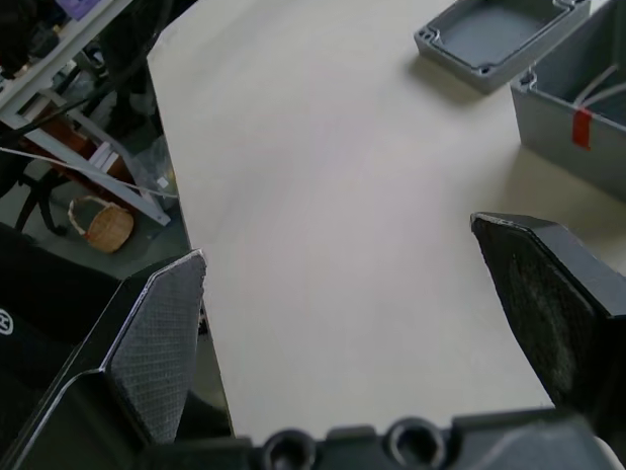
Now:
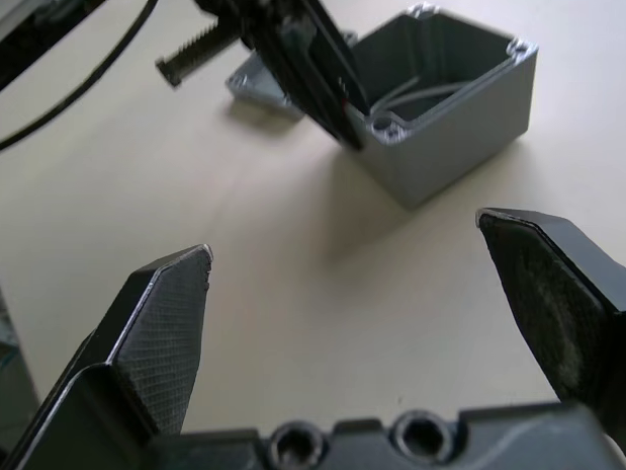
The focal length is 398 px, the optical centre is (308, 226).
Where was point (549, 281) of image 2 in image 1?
on the gripper
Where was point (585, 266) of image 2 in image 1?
on the gripper
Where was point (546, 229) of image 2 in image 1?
on the gripper
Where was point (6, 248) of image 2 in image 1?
[192, 167]
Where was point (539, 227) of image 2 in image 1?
on the gripper
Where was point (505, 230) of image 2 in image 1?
on the gripper
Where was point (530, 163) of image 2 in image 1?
out of view
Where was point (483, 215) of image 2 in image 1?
on the gripper
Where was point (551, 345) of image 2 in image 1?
on the gripper
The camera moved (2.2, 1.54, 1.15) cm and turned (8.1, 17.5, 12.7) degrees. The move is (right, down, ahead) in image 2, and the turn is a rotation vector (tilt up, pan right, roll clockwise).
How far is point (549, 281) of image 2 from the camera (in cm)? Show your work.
In image 1: it moves with the camera, so can't triangulate
Depth by eye ≈ 7.2 cm
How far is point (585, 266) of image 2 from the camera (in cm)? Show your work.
In image 1: it moves with the camera, so can't triangulate
Depth by eye ≈ 6.5 cm
